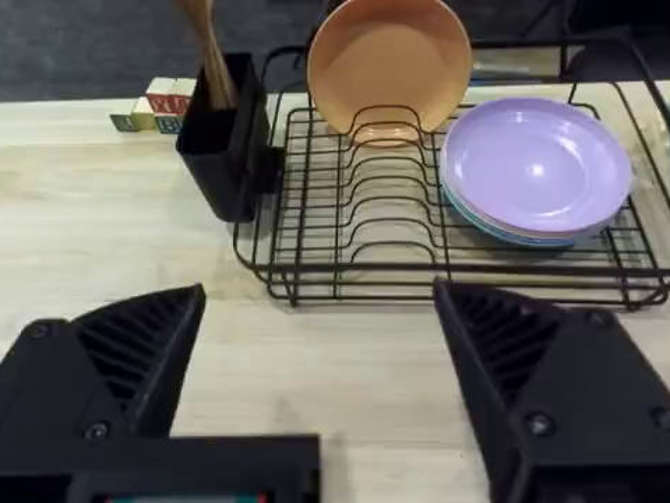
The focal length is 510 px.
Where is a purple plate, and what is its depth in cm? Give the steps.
Location: (539, 168)
Endpoints: (438, 171), (631, 171)
Apparent size = 631 - 438 = 193 px
Real size ≈ 17.8 cm
Depth = focal length × real size / apparent size = 510 × 17.8 / 193 = 47.0 cm
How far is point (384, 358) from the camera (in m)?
0.463
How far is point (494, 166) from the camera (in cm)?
51.8
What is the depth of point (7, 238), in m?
0.578
